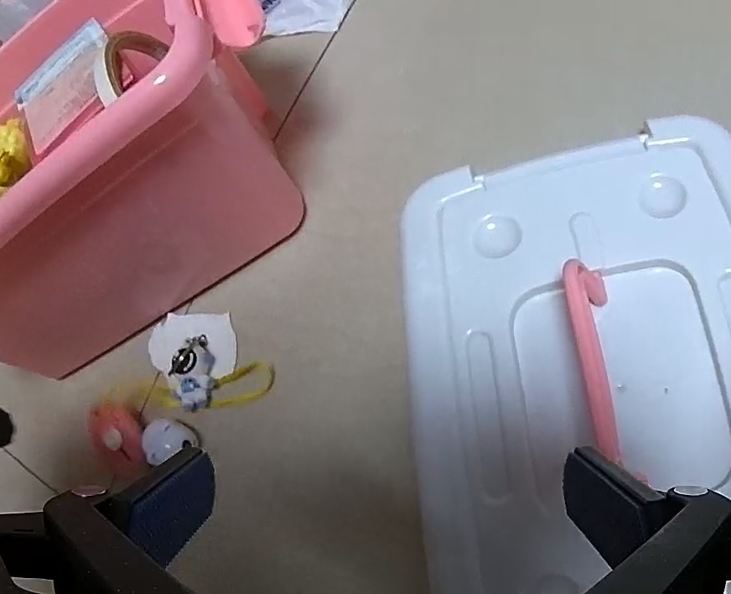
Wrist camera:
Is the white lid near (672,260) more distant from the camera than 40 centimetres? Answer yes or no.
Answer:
No
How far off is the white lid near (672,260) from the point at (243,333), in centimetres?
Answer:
24.7 centimetres
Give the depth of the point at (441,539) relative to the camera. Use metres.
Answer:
0.268 metres
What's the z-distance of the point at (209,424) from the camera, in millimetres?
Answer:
361 millimetres
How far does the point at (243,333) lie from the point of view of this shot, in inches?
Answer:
14.8 inches
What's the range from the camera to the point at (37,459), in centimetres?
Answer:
41.0 centimetres
